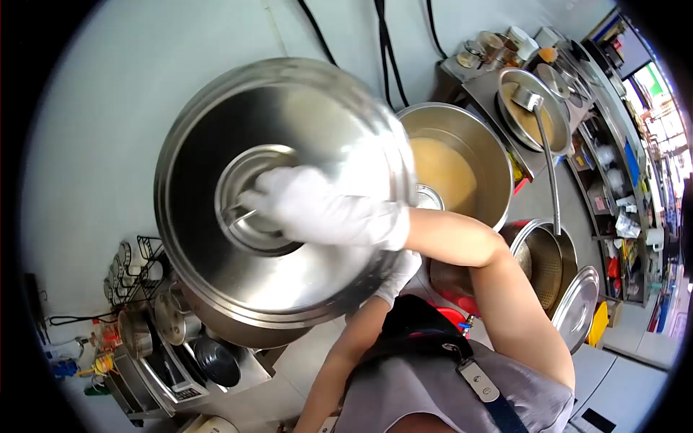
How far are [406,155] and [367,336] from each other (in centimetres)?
31.3

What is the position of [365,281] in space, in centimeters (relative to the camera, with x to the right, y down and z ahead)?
(0.7, 8.0, 32.6)

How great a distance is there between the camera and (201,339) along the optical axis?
55.7cm

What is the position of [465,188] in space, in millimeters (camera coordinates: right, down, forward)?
(387, -145, 749)

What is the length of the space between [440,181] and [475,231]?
58.5cm

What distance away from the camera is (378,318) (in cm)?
40.0

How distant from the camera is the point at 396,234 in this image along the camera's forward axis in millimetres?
246

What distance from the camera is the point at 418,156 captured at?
2.713ft

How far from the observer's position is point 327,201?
0.787 feet

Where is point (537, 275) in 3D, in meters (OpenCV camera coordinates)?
(0.778, 0.210, 0.727)

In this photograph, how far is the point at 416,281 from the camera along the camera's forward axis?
1.388 metres

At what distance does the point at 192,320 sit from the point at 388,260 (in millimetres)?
686

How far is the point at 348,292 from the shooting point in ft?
1.067

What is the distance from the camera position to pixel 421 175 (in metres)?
0.826

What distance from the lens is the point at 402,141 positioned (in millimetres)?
318
